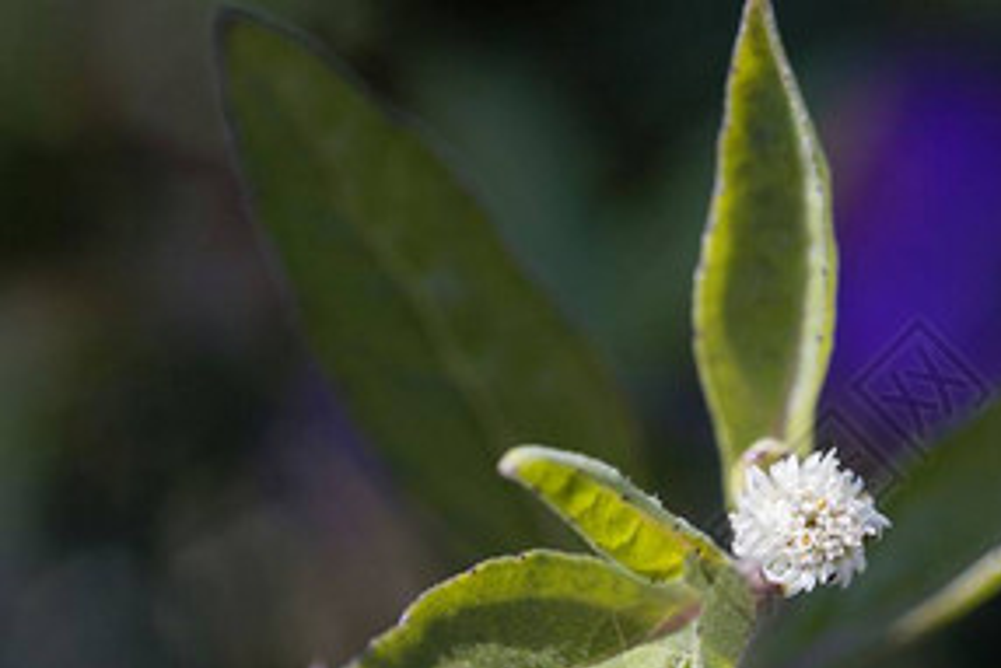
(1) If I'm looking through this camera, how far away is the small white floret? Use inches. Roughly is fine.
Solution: Estimated at 6 in.
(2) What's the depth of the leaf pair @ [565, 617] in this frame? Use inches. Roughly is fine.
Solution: Looks like 6 in.
